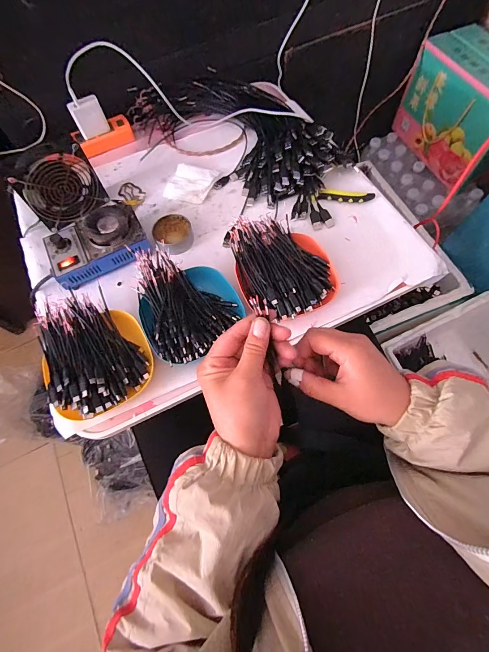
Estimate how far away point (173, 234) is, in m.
0.528
